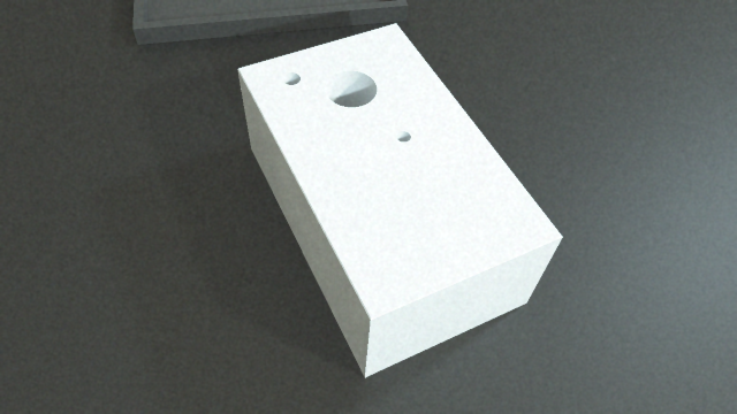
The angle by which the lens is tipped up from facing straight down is 35 deg.
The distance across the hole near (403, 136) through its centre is 0.006 m.
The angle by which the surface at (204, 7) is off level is 0 deg.
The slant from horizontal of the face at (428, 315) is 90 deg.
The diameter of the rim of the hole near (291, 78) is 0.008 m.
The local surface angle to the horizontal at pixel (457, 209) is 0 deg.
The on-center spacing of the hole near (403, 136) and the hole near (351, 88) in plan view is 0.036 m.
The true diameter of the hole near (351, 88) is 0.024 m.
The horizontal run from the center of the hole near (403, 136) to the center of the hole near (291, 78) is 0.060 m.
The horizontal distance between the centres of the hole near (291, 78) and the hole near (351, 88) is 0.028 m.
